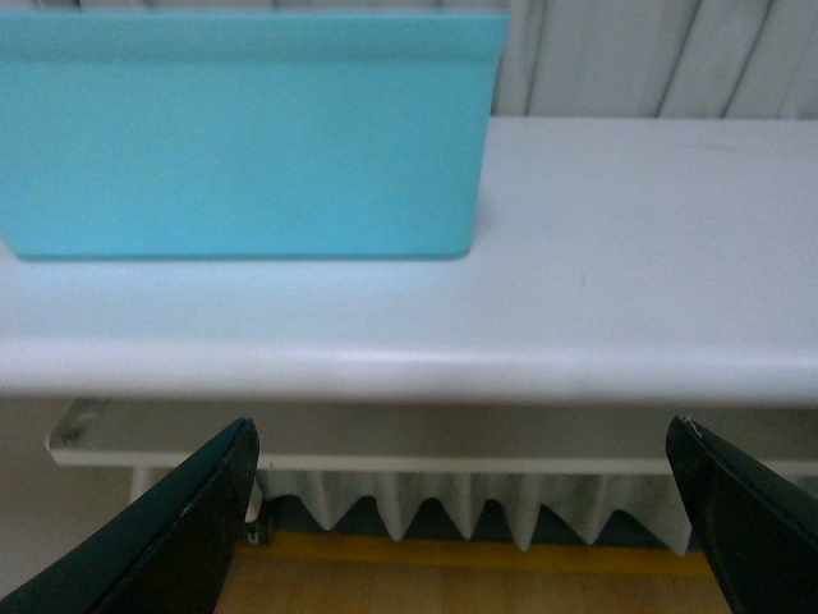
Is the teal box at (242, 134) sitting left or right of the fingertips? left
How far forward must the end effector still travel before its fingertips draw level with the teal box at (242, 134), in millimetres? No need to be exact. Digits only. 178
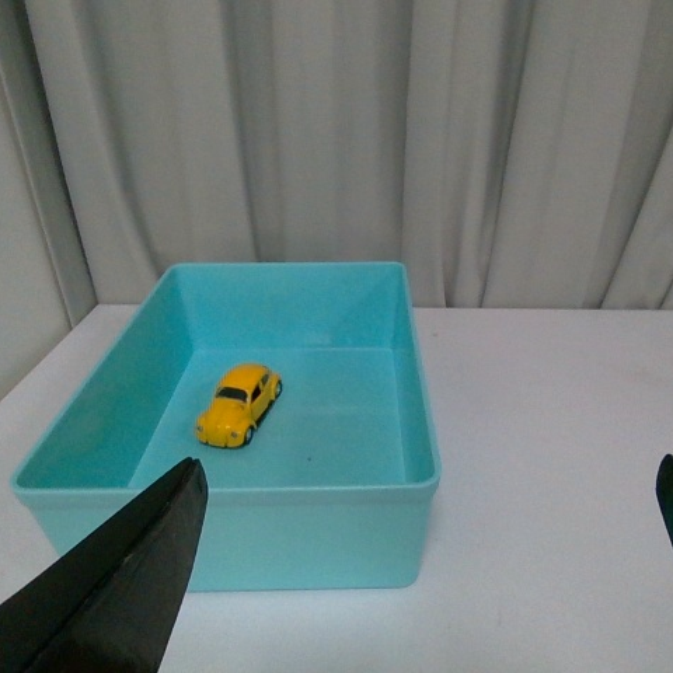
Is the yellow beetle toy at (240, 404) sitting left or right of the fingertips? left
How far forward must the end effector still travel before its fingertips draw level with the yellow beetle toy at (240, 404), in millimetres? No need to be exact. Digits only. 298
